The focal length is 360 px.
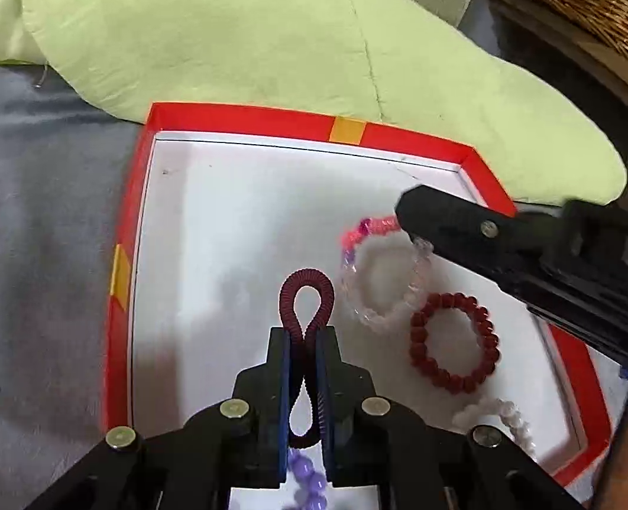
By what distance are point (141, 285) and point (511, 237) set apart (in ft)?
0.512

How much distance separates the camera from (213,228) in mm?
192

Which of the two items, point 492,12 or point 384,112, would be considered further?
point 492,12

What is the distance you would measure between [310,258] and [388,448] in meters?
0.139

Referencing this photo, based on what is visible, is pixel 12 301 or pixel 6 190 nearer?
pixel 12 301

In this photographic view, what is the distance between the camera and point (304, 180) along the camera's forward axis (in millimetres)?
233

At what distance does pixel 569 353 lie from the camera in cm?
19.7

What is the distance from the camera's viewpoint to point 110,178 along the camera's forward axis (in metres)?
0.198

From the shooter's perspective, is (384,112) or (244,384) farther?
(384,112)

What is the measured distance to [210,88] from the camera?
0.223 meters

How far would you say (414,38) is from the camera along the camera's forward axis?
24.5cm

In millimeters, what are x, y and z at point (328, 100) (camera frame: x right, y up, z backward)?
(11, 113, -249)

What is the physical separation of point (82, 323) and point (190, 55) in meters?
0.176

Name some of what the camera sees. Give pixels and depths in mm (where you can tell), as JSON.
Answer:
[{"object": "dark red bead bracelet", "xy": [453, 341]}, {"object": "dark red coiled band", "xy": [306, 296]}, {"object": "red tray", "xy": [237, 114], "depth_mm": 223}, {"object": "light green quilt", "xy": [191, 4], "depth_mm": 178}]

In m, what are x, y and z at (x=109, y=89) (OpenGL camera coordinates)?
(-0.137, 0.111, -0.198)

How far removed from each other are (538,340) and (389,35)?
247 millimetres

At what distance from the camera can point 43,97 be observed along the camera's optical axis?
21.5 centimetres

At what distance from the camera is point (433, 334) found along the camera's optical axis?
0.189m
